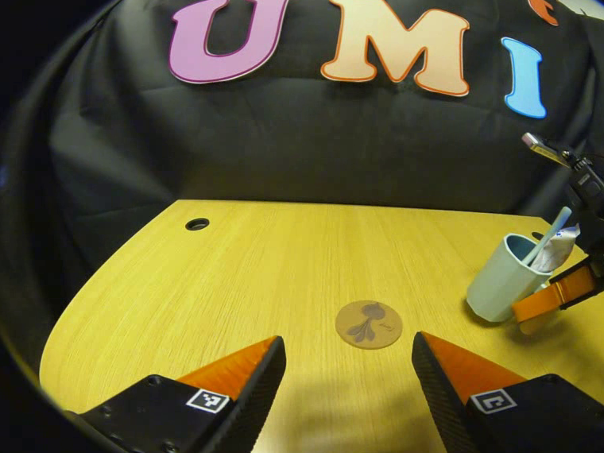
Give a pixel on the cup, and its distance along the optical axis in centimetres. x=502, y=285, 19.6 cm
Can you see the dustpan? Nope.
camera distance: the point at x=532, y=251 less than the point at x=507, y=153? Yep.
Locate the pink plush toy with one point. No pink plush toy visible.
